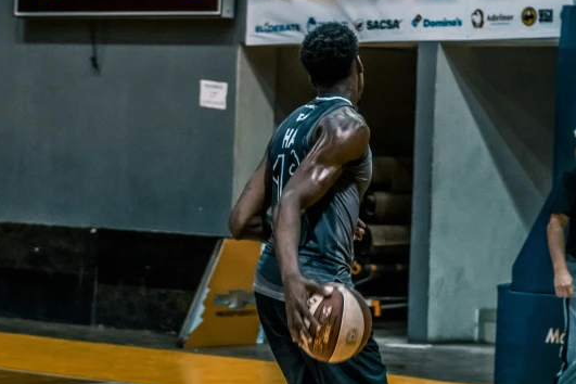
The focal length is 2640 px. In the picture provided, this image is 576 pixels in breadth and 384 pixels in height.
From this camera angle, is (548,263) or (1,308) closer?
(548,263)

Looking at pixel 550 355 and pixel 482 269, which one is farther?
pixel 482 269

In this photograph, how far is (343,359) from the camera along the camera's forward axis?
927cm

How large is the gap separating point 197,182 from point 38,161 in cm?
267

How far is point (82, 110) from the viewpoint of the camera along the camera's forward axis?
2974 centimetres

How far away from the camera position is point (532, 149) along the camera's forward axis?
90.2ft

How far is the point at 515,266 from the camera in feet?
64.8

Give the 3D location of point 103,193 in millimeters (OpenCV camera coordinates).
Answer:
(-2066, 18, 29518)

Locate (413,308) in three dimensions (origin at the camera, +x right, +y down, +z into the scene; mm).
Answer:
(1264, 1171, 26470)

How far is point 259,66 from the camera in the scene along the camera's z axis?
93.1ft

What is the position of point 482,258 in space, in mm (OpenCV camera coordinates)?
(1993, 685, 27048)

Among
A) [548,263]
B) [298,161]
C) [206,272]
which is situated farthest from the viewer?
[206,272]

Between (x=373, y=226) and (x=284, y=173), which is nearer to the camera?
(x=284, y=173)

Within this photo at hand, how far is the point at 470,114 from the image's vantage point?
26.6 meters

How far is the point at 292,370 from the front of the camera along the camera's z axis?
10187 millimetres

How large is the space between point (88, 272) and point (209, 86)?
2.51m

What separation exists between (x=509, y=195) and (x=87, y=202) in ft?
16.8

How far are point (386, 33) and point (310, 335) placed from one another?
1742cm

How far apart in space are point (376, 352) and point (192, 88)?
60.9 ft

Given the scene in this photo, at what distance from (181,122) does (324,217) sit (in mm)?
18845

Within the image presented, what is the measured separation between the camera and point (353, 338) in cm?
919

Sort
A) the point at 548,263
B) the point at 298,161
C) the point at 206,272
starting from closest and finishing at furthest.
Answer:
the point at 298,161, the point at 548,263, the point at 206,272

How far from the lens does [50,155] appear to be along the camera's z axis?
3016 centimetres
